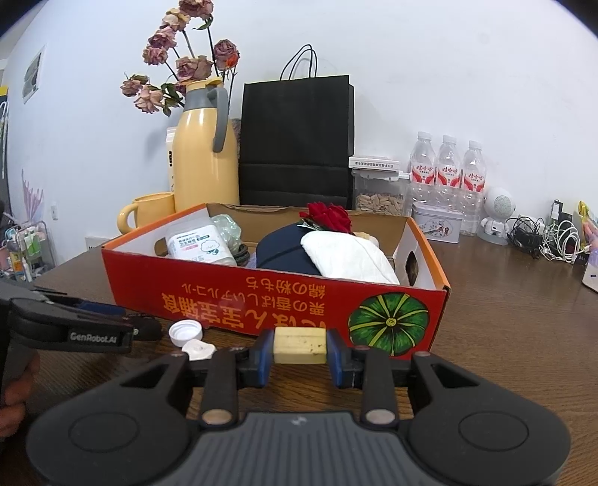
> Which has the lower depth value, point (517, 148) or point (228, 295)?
point (228, 295)
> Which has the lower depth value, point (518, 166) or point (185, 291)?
point (185, 291)
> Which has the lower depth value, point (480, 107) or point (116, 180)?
point (480, 107)
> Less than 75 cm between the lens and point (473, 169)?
Yes
